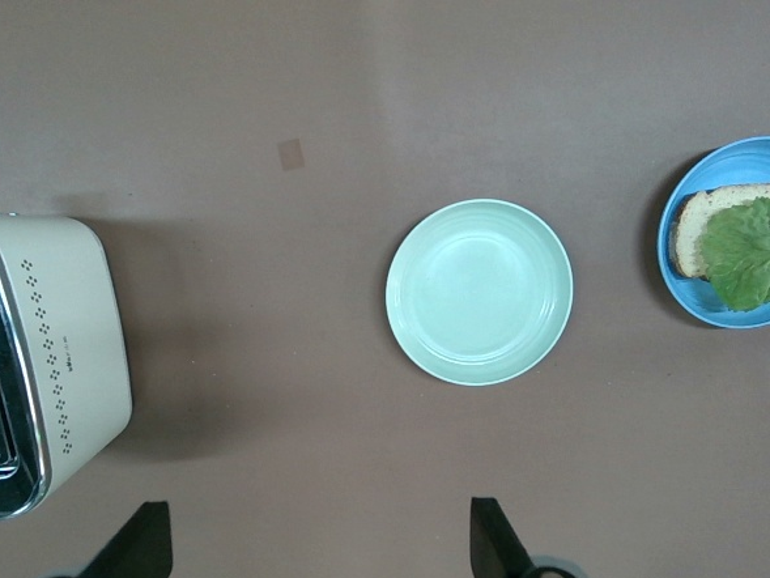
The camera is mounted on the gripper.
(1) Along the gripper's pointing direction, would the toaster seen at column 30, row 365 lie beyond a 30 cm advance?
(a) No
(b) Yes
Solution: (a)
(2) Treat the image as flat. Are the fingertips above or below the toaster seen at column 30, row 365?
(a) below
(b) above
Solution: (a)
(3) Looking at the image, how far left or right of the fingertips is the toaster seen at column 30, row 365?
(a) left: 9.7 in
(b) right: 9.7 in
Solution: (a)
